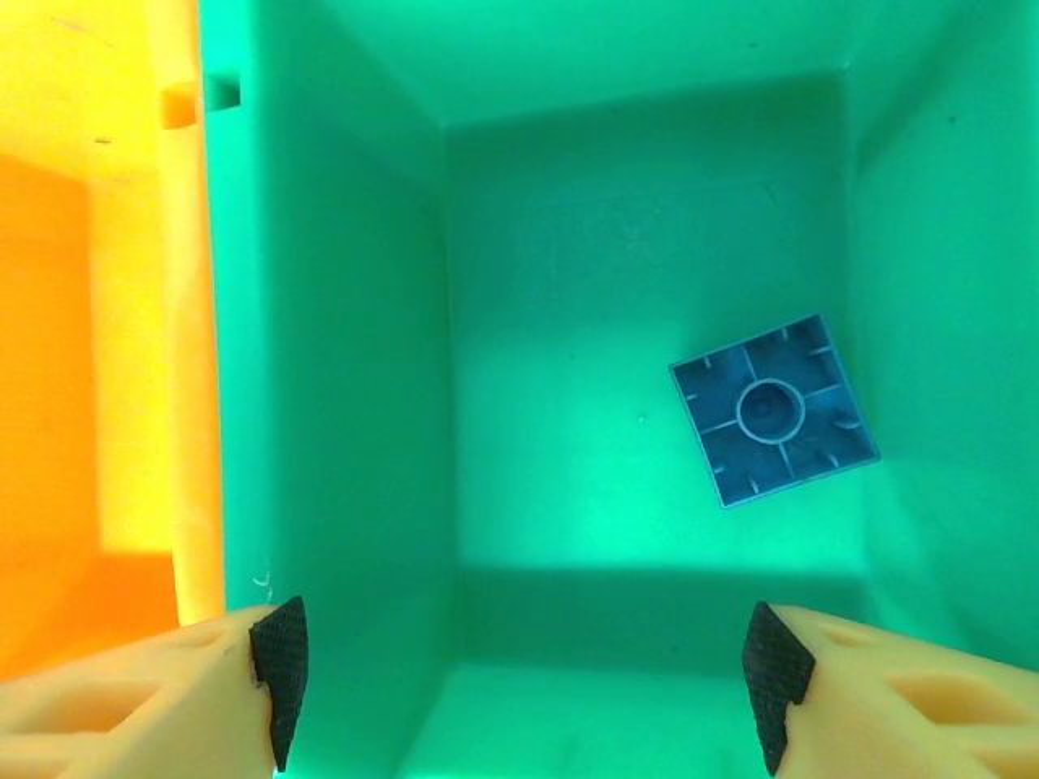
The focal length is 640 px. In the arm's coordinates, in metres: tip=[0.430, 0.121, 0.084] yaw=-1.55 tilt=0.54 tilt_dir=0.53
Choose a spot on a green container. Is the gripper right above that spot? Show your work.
Green container: pixel (492, 211)
Where the gripper would land: (601, 540)
Offset right in the picture ≈ -0.026 m
Offset up in the picture ≈ 0.085 m
Picture right, in the arm's axes = (cos(yaw), sin(yaw)) = (cos(-1.55), sin(-1.55)) = (0.021, -1.000)
Picture up, in the arm's axes = (-sin(yaw), cos(yaw)) = (1.000, 0.021)
Move = offset right · picture right + offset up · picture up = -0.026 · (0.021, -1.000) + 0.085 · (1.000, 0.021) = (0.084, 0.028) m
Target = tip + move = (0.430, 0.121) + (0.084, 0.028) = (0.514, 0.149) m
Length of the move = √(0.084² + 0.028²) = 0.089 m
Lined up (within 0.02 m)? 0.089 ≥ 0.02, so no
